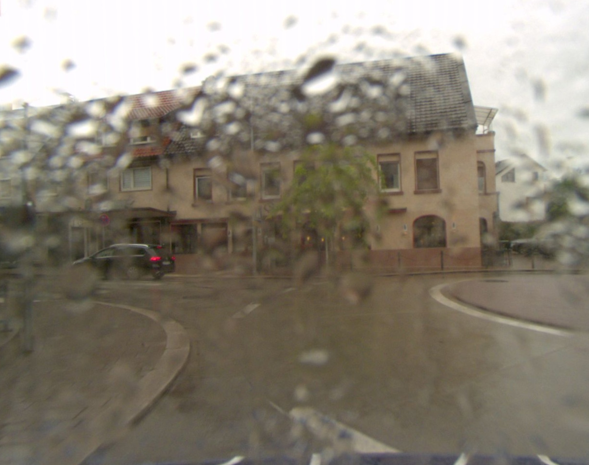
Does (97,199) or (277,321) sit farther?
(97,199)

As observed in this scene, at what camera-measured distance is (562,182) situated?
5287 cm

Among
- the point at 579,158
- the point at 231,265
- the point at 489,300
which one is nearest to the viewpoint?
the point at 489,300

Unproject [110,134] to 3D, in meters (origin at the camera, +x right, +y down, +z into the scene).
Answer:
(-11.86, -6.36, 29.35)

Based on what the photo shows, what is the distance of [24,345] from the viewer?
7.14 meters

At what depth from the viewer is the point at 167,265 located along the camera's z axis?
18282 millimetres

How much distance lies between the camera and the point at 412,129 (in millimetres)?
21012

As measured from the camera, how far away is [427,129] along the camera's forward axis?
2076 centimetres

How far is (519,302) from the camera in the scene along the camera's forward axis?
881 cm

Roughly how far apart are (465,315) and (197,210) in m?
18.8

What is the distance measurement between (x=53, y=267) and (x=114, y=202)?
5751 millimetres

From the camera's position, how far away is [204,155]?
24.1 m

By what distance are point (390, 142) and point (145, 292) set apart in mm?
13566

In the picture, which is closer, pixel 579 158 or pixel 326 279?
pixel 326 279

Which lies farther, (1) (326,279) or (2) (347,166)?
(2) (347,166)

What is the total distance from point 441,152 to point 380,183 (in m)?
3.24

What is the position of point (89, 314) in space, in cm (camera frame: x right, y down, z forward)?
(-432, 173, 958)

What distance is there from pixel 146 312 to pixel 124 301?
236 cm

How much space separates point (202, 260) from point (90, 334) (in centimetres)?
1669

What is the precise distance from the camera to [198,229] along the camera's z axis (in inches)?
961

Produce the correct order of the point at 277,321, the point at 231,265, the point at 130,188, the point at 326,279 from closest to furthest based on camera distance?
the point at 277,321, the point at 326,279, the point at 231,265, the point at 130,188

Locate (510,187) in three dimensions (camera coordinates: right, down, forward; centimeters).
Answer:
(2164, -453, 4282)

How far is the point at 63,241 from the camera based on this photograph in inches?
1095
